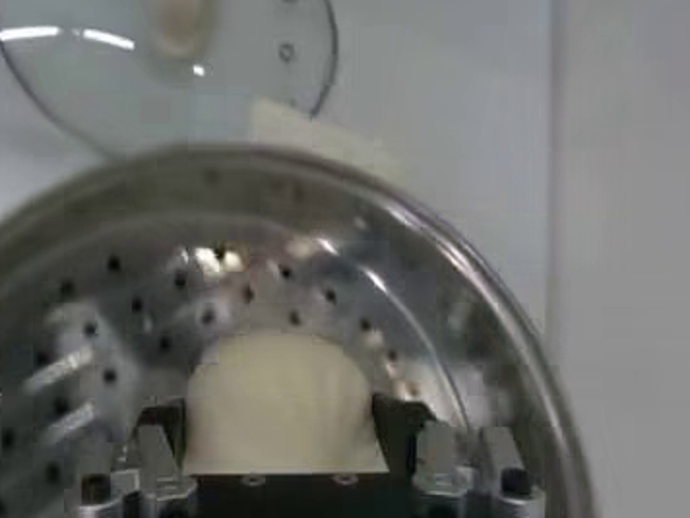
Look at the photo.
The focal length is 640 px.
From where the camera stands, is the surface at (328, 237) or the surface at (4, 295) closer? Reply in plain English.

Of the surface at (328, 237) and the surface at (4, 295), the one in front from the camera's view is the surface at (4, 295).

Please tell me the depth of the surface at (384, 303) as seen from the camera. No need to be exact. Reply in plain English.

The range from the camera to the surface at (384, 303) is 32 cm.

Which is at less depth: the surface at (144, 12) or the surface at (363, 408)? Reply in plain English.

In the comparison between the surface at (144, 12) and the surface at (363, 408), the closer to the camera is the surface at (363, 408).

